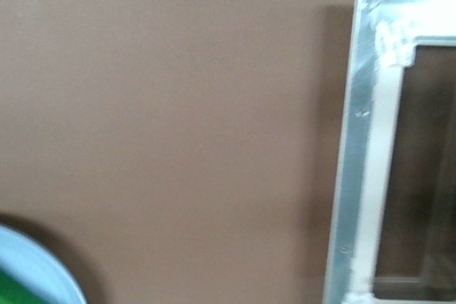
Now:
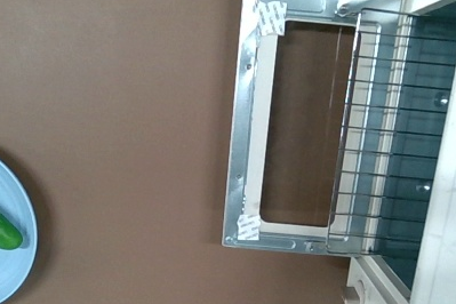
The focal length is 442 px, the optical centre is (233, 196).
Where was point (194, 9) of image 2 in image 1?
[278, 30]
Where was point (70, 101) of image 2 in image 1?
[119, 160]
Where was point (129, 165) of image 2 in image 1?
[198, 232]
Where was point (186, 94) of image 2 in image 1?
[269, 141]
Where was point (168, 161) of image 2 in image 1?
[247, 225]
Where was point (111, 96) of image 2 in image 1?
[171, 151]
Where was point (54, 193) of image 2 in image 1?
[107, 271]
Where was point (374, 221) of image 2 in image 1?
out of view
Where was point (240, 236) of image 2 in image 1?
out of view
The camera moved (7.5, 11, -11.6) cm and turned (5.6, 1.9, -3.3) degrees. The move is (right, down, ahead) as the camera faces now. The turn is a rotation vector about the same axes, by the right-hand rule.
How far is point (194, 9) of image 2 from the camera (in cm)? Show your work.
In image 1: (278, 30)
Lens distortion: small
With the camera's turn undone = (278, 30) rotated by (-5.6, -1.9, 3.3) degrees = (270, 80)
Parallax in x = 270 − 194 = 76 px
Pixels from centre = 270 − 233 = 37 px
Depth = (focal length × move right − pixels from centre × move ahead) ÷ parallax = (442 × 7.5 − 37 × (-11.6)) ÷ 76 = (3315 − (-429.2)) ÷ 76 = 3744.2 ÷ 76 = 49.3 cm
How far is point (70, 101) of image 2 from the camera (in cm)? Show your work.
In image 1: (119, 160)
Lens distortion: small
With the camera's turn undone = (119, 160) rotated by (-5.6, -1.9, 3.3) degrees = (105, 196)
Parallax in y = 196 − 101 = 95 px
Pixels from centre = 196 − 196 = 0 px
Depth = (focal length × move down − pixels from centre × move ahead) ÷ parallax = (442 × 11 − 0 × (-11.6)) ÷ 95 = (4862 − 0) ÷ 95 = 4862 ÷ 95 = 51.2 cm
